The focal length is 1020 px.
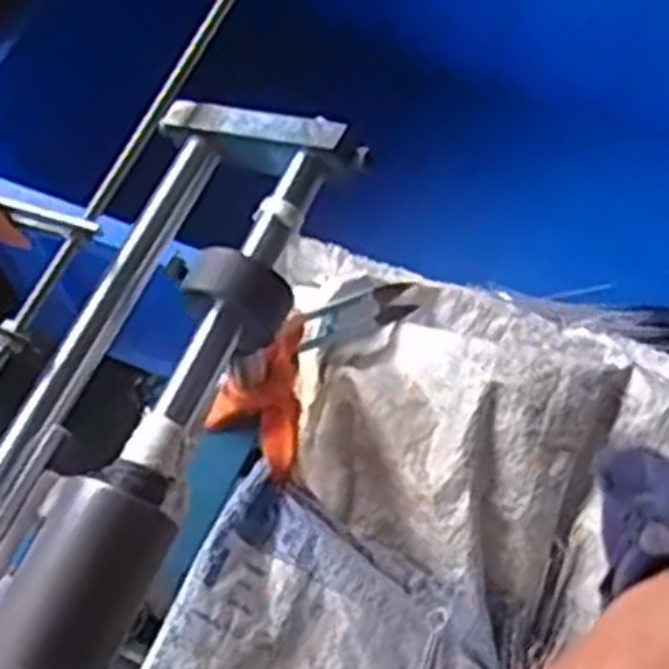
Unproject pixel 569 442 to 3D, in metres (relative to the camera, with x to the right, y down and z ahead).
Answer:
(0.112, 0.051, 0.486)

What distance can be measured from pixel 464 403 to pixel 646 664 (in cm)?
27.7

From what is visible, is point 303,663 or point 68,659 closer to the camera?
point 68,659

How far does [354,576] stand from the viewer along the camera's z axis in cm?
45.2

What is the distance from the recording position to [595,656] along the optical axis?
22.7 centimetres

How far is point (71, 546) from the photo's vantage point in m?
0.34

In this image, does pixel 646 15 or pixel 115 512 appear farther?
pixel 646 15

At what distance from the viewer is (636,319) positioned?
835mm

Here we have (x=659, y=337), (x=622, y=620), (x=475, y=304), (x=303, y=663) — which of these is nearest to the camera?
(x=622, y=620)

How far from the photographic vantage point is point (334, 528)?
46.7 centimetres

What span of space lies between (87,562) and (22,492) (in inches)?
1.61

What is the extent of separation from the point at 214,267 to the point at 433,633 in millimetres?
186

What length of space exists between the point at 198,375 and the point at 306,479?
6.27 inches

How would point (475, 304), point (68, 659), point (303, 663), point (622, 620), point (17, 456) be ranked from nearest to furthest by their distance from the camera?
point (622, 620) → point (68, 659) → point (17, 456) → point (303, 663) → point (475, 304)

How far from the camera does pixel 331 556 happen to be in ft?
1.49

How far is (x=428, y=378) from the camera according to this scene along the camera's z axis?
0.52 m

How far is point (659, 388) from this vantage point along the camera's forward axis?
50.1cm

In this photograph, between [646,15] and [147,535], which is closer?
[147,535]

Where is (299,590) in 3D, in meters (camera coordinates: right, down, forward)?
(-0.014, 0.108, 0.447)

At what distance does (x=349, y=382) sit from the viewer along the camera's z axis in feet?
1.71

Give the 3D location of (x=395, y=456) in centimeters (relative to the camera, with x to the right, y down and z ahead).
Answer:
(2.9, 5.7, 48.8)

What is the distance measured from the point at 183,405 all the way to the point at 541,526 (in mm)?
189

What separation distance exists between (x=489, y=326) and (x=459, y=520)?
151 mm
